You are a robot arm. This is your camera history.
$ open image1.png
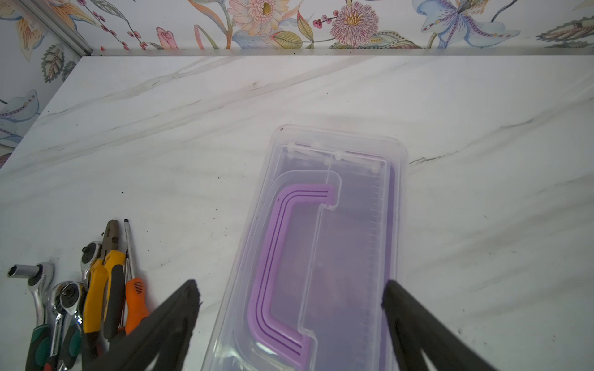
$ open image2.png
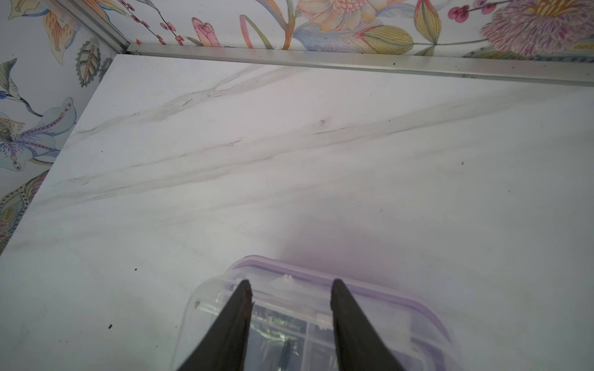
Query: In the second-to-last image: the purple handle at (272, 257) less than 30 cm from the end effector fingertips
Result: Yes.
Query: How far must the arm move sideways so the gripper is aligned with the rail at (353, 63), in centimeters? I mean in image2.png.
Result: About 9.5 cm to the right, I think.
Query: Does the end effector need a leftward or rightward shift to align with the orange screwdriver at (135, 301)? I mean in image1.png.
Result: Left, judging by the image.
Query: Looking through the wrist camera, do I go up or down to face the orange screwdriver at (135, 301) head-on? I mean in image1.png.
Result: Looks like down.
